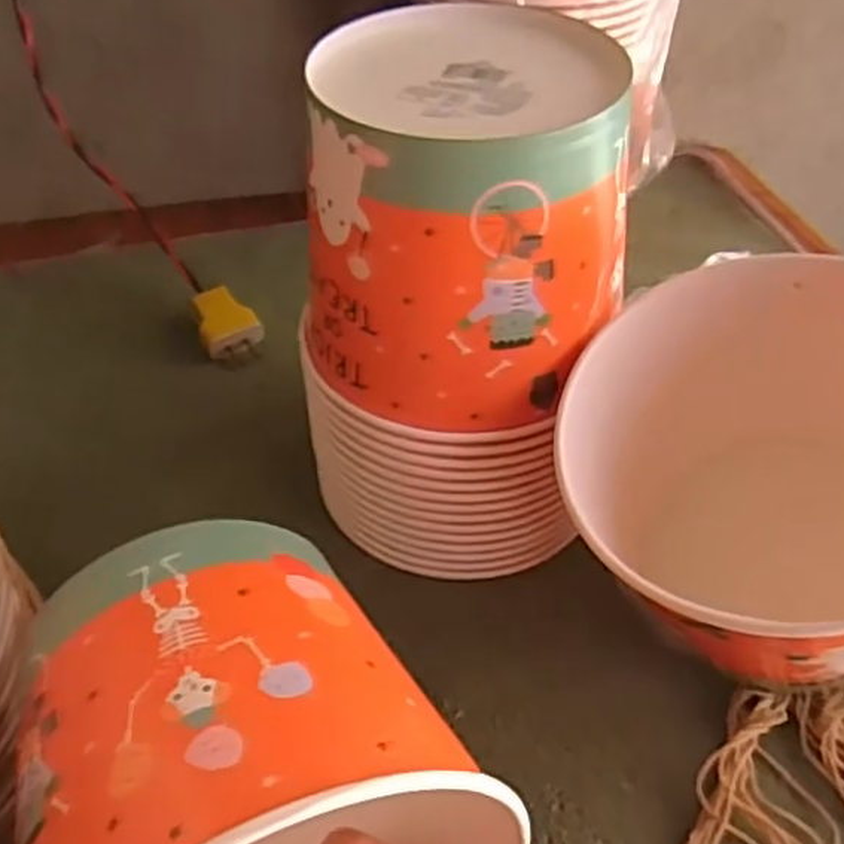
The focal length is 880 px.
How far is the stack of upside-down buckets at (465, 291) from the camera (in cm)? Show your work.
Edges: (472, 2), (454, 580)
True span ≈ 27.4 cm
Apparent span = √((472 − 454)² + (580 − 2)²) = 578 px
Depth = focal length × true span ÷ apparent span = 880 × 27.4 ÷ 578 = 41.7 cm
